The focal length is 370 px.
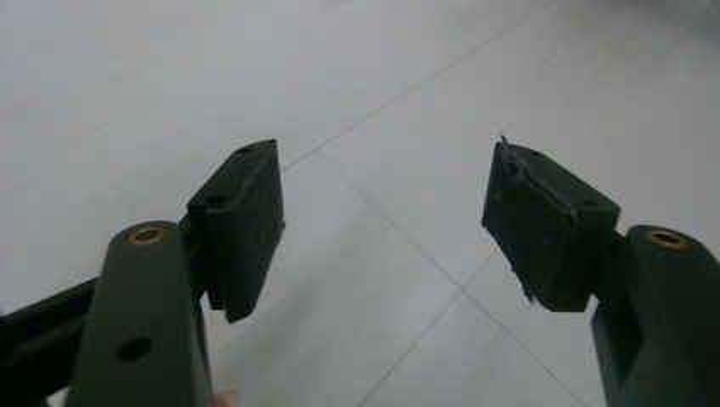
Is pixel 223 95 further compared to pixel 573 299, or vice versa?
pixel 223 95

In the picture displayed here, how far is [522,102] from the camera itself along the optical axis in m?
0.22

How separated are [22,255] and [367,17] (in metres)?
0.22

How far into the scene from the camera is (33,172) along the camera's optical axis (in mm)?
150

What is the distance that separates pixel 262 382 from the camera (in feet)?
0.41

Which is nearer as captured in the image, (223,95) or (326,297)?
(326,297)

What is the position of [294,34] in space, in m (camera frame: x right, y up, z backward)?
(-0.040, 0.103, -0.223)

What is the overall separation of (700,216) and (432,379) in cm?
18.0

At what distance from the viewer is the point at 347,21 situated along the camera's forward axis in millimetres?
239

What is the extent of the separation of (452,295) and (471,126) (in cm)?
10.0

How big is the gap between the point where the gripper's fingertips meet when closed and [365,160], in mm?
76

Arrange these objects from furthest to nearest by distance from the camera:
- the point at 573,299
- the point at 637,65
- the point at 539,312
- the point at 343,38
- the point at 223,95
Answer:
1. the point at 637,65
2. the point at 343,38
3. the point at 223,95
4. the point at 539,312
5. the point at 573,299

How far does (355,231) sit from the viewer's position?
0.16 meters

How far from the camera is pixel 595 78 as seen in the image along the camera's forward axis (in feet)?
0.81

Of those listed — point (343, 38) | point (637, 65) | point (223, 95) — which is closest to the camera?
point (223, 95)

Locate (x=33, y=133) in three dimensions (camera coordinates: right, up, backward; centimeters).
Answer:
(-14.3, 3.1, -16.0)

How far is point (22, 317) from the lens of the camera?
0.212 ft

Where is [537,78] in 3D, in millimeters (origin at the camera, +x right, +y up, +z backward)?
(115, 81, -237)

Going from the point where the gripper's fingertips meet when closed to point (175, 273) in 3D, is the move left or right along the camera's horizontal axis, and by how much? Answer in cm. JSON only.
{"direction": "left", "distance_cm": 3.9}

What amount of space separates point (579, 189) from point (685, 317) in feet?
0.11

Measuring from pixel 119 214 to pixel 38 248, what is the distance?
2.8cm

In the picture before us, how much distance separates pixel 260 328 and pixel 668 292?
0.12 metres

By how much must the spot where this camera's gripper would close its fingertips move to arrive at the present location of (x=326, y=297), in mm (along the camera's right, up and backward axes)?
(-18, -41, -36)

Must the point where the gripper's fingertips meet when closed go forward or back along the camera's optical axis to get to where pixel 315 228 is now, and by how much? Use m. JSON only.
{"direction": "forward", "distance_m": 0.051}

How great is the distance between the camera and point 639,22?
0.30 meters

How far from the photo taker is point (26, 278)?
0.424 feet

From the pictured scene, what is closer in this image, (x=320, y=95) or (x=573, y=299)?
(x=573, y=299)
